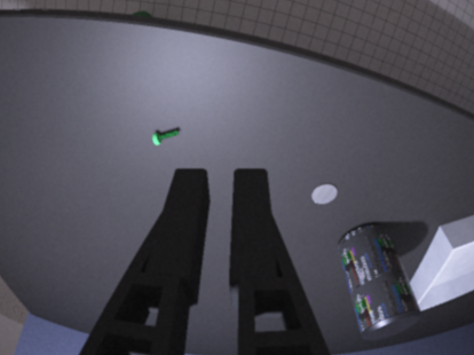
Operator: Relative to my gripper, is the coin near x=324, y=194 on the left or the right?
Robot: Right, that's it.
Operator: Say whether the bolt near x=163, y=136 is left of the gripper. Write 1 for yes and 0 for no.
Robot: 1
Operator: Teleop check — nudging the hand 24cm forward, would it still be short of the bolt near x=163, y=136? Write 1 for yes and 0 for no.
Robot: 0
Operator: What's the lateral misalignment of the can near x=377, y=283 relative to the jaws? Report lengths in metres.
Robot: Approximately 0.138m right.
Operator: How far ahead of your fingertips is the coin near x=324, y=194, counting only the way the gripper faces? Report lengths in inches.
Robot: 5.1in along the approach axis.
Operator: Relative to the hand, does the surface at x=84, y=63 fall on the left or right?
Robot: Should be left.
